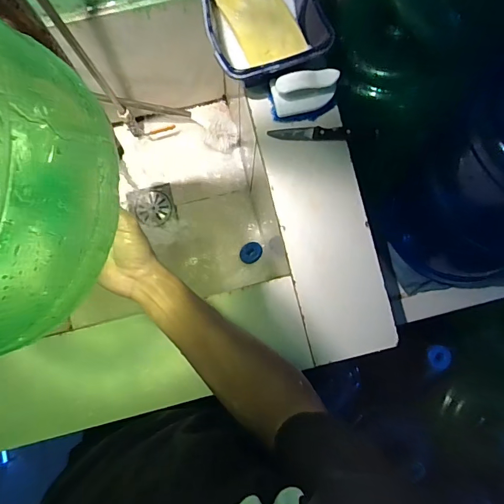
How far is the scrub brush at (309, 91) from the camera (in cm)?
58.2
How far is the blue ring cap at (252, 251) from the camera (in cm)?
93.4
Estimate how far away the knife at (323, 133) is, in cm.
60.2
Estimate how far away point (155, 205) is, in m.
0.960
